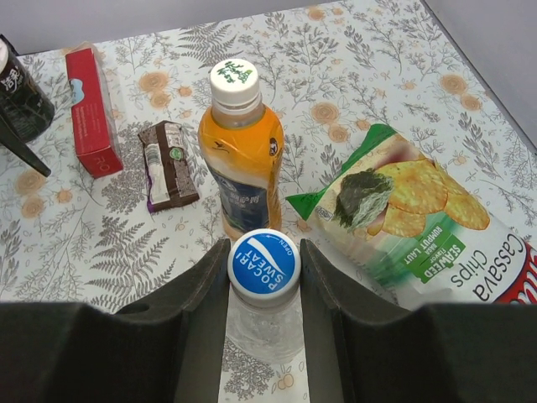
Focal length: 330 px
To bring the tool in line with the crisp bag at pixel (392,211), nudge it right.
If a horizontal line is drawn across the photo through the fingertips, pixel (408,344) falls below it.
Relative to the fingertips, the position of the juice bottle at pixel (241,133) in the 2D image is higher.
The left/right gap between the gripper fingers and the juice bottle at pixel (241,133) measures 17 mm left.
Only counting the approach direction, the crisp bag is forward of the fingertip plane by 97 mm.
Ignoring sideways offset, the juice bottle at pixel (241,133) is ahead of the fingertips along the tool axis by 92 mm.
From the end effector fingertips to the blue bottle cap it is 23 mm.
